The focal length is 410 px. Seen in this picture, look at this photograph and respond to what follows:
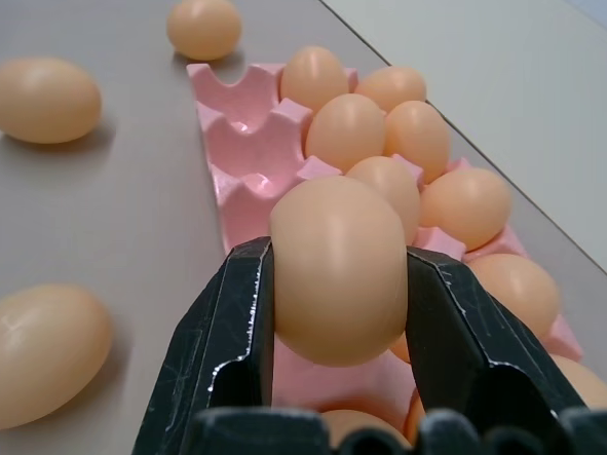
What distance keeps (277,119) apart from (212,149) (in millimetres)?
38

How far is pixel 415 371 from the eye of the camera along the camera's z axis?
8.5 cm

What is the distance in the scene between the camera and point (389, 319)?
87 millimetres

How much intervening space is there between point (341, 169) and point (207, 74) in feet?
0.31

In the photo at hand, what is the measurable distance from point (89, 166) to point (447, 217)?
17.6 centimetres

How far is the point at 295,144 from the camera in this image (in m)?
0.21

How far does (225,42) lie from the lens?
0.867 feet

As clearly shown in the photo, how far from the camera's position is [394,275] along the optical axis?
0.09m

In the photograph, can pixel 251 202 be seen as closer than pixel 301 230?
No

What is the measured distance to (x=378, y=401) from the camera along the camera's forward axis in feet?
0.43

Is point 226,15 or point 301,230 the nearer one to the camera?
point 301,230

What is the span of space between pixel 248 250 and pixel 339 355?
0.099 feet

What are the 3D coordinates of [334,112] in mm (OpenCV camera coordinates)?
(16, -58, 204)

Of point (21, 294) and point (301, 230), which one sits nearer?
point (301, 230)

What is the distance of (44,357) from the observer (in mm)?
119

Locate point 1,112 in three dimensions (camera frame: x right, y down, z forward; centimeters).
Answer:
(-13.4, -5.1, 18.1)

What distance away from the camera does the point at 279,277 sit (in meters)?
0.09

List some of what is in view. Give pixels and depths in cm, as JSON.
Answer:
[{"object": "egg", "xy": [339, 268], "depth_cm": 8.5}]
